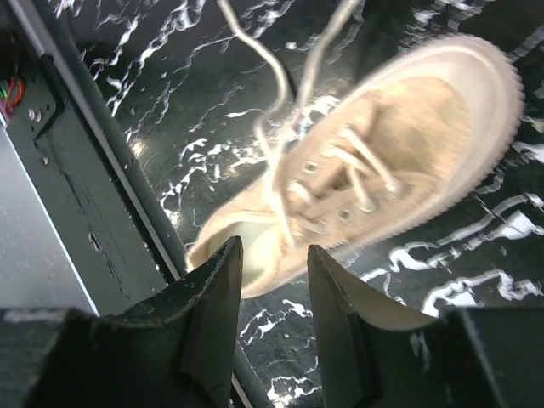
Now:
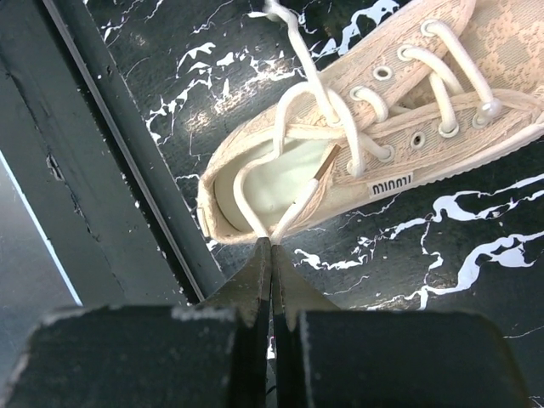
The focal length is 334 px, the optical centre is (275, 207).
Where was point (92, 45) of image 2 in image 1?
[119, 144]
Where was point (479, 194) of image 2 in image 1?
[427, 246]
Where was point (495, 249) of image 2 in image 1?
[450, 294]
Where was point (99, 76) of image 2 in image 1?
[125, 167]
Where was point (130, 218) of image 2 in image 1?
[152, 279]
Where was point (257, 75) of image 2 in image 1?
[239, 160]
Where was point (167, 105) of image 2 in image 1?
[174, 188]
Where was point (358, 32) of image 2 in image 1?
[312, 123]
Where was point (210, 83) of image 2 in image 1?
[205, 169]
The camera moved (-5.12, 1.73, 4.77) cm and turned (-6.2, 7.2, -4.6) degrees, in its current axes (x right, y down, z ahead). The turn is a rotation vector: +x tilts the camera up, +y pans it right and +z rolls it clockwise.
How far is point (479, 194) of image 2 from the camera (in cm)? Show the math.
In image 1: (427, 246)
Lens distortion: small
Without the rotation = (427, 246) rotated by (6.2, -7.2, 4.6) degrees = (376, 218)
Parallax in x = 376 − 479 = -103 px
Pixels from centre = 376 − 275 = 101 px
Depth = (focal length × move right − pixels from centre × move ahead) ÷ parallax = (334 × (-5.12) − 101 × 4.77) ÷ (-103) = (-1710.08 − 481.77) ÷ (-103) = -2191.85 ÷ (-103) = 21.3 cm
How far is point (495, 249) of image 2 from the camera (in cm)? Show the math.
In image 1: (450, 294)
Lens distortion: small
Without the rotation = (450, 294) rotated by (6.2, -7.2, 4.6) degrees = (391, 264)
Parallax in x = 391 − 495 = -104 px
Pixels from centre = 391 − 275 = 116 px
Depth = (focal length × move right − pixels from centre × move ahead) ÷ parallax = (334 × (-5.12) − 116 × 4.77) ÷ (-104) = (-1710.08 − 553.32) ÷ (-104) = -2263.4 ÷ (-104) = 21.8 cm
